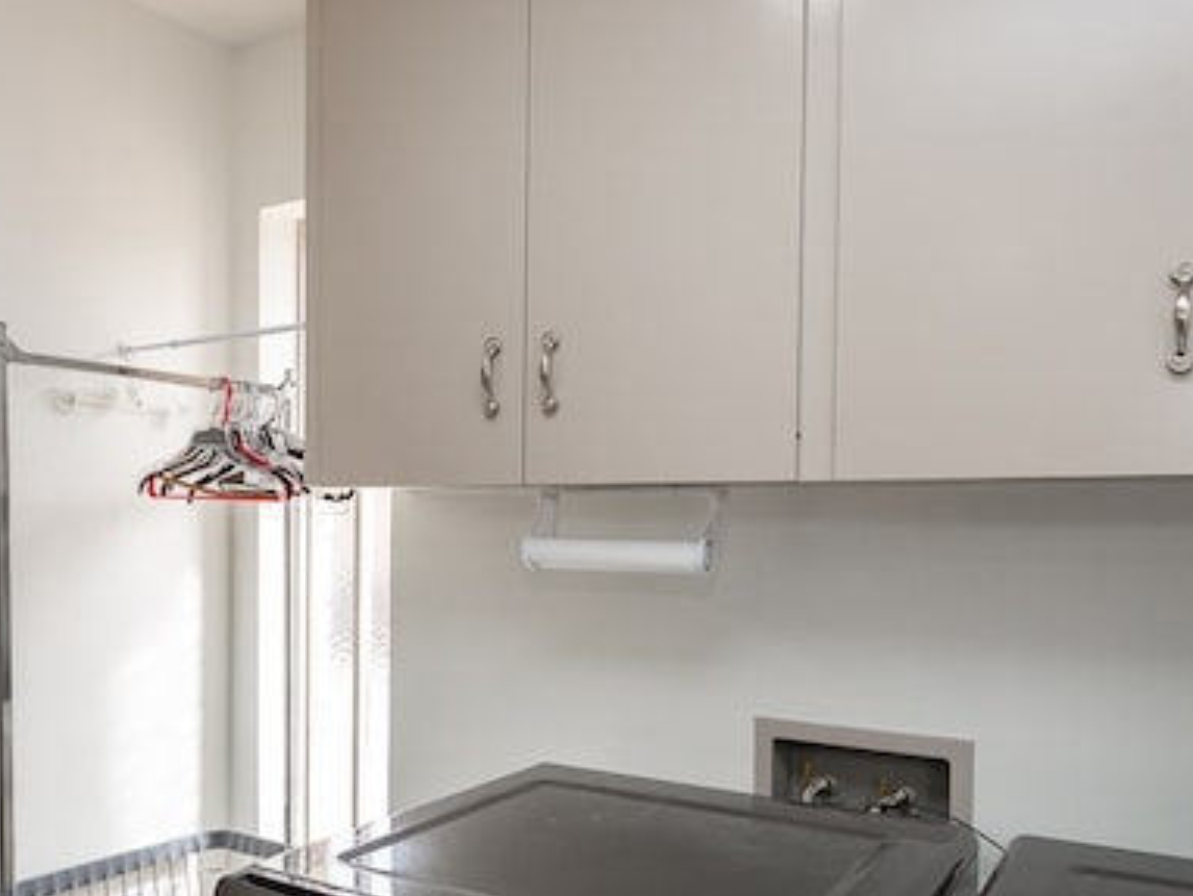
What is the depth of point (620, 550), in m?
1.45
